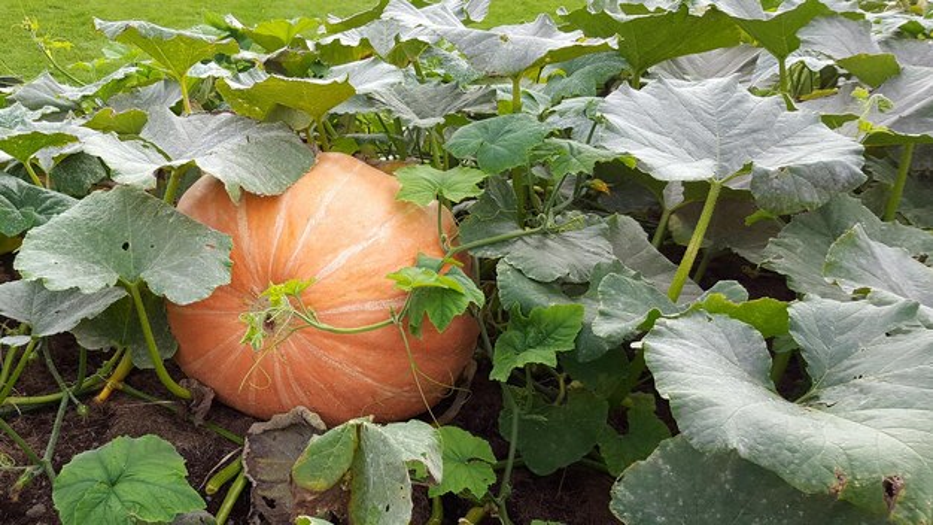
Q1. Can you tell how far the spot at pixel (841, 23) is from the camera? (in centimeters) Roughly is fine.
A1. approximately 286 centimeters

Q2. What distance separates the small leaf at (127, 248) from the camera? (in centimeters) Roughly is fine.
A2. approximately 248 centimeters

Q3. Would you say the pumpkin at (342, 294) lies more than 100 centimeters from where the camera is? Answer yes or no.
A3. yes

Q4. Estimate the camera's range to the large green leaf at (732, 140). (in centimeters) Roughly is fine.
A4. approximately 247 centimeters

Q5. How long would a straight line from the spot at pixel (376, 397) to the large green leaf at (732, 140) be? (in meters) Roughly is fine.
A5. approximately 0.80 meters

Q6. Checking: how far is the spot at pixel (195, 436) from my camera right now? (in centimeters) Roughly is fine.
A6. approximately 258 centimeters

